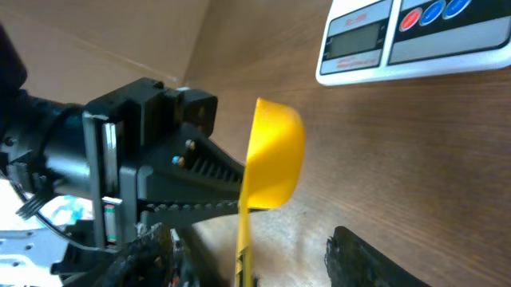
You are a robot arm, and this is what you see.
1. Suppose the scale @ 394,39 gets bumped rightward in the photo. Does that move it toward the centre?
No
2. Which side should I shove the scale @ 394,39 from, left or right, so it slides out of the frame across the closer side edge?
Left
